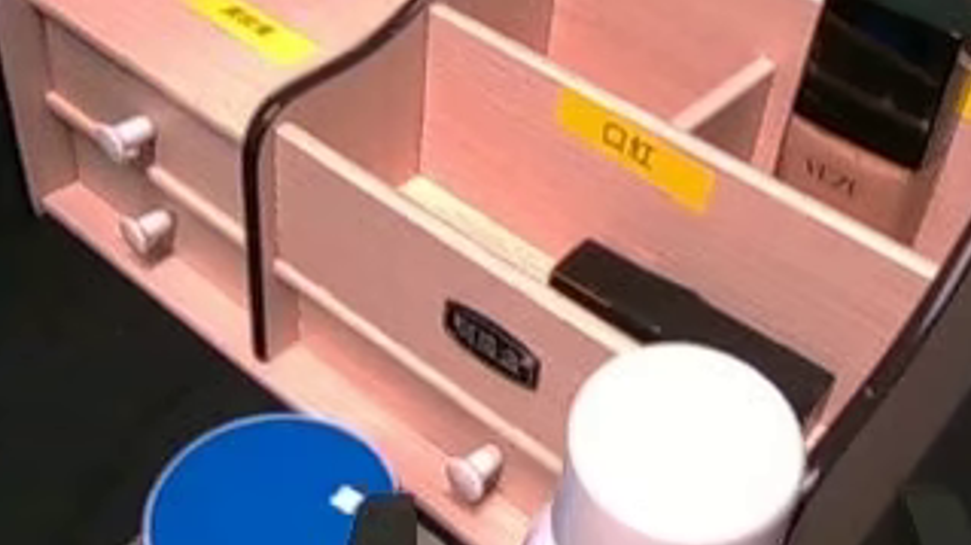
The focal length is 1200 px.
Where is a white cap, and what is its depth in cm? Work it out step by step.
Location: (683, 439)
Opposite edges: (567, 465), (791, 506)
Size in pixels = sqrt((791 - 567)^2 + (506 - 465)^2) = 228 px
Actual size: about 3.3 cm
Distance from the camera = focal length * actual size / size in pixels = 1200 * 3.3 / 228 = 17.4 cm
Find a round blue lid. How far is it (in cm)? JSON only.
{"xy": [251, 513], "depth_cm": 25.7}
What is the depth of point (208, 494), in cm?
25.9
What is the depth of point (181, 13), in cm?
36.1
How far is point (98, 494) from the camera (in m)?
0.318
